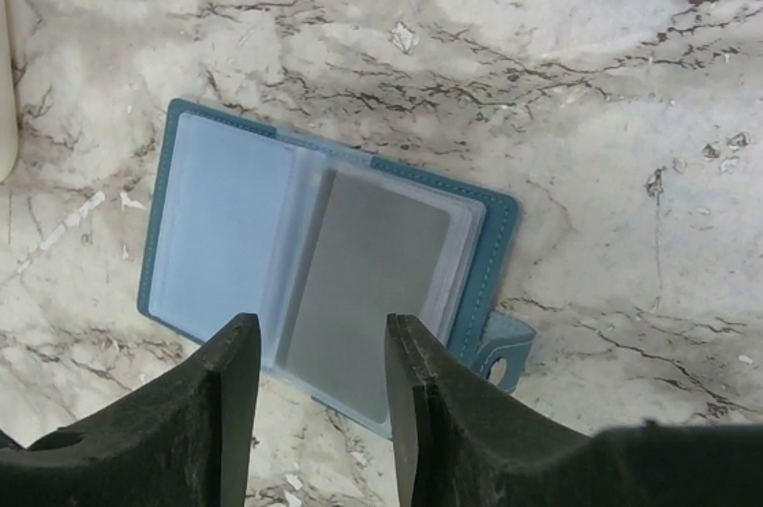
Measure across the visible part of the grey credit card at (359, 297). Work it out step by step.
Actual size ≈ 4.4 cm
Edge pixels: (305, 281), (414, 314)
Apparent size = √((414 − 305)² + (314 − 281)²) = 114 px
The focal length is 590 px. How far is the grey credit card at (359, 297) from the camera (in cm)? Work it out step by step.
Depth = focal length × actual size ÷ apparent size = 590 × 4.4 ÷ 114 = 22.8 cm
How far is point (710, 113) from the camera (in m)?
0.171
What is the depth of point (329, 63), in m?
0.229
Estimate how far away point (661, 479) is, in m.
0.032
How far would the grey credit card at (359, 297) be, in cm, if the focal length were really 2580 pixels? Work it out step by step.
Depth = focal length × actual size ÷ apparent size = 2580 × 4.4 ÷ 114 = 99.6 cm
